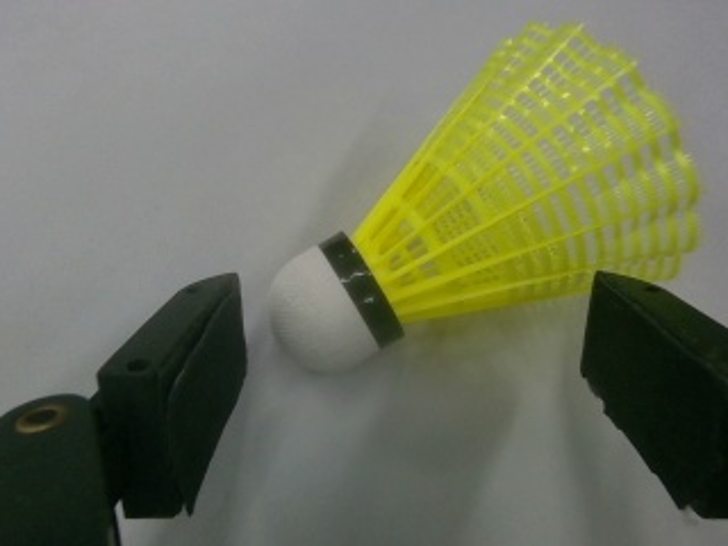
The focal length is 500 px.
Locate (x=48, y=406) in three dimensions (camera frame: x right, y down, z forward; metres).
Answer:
(-0.041, 0.017, 0.063)

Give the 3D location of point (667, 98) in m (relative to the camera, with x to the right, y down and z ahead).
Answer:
(0.117, -0.067, 0.189)

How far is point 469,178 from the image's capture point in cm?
9.8

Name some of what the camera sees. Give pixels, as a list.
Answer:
- yellow mesh skirt (542,199)

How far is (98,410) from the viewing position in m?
0.064

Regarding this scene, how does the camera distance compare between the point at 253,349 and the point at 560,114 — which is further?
the point at 253,349

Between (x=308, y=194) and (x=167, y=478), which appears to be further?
(x=308, y=194)

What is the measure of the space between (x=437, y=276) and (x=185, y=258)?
6.6cm

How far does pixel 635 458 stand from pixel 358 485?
6.4cm

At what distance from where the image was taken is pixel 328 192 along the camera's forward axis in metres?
0.144

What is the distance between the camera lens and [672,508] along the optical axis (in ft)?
0.353

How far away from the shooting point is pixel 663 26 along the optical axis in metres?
0.217

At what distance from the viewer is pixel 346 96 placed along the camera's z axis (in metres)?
0.168

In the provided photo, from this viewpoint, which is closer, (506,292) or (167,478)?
(167,478)

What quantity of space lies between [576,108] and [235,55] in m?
0.124

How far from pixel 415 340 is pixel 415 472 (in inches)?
1.22

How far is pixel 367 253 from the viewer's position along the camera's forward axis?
10.1 cm

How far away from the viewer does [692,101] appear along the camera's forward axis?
0.625 ft
